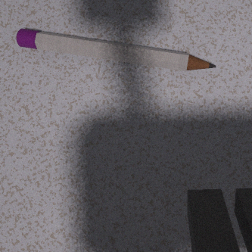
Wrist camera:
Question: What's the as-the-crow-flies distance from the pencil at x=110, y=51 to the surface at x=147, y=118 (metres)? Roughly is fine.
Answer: about 0.04 m

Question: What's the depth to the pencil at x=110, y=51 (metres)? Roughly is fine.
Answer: about 0.17 m

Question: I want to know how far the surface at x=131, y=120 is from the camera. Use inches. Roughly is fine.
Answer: about 7 in

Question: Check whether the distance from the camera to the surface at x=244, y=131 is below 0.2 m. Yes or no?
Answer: yes

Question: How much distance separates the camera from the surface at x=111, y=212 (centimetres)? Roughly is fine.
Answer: about 17 cm

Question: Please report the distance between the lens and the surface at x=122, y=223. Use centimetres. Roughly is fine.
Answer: about 17 cm

